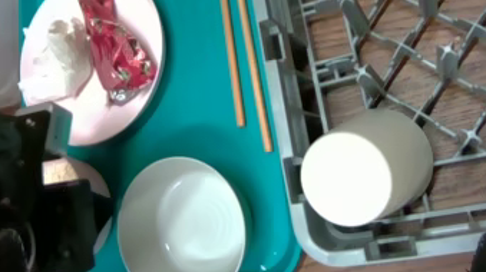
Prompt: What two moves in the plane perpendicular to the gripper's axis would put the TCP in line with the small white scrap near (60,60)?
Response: Shift 19.0 cm left and 9.9 cm down.

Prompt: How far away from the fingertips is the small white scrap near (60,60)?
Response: I'd put it at 42.3 cm.

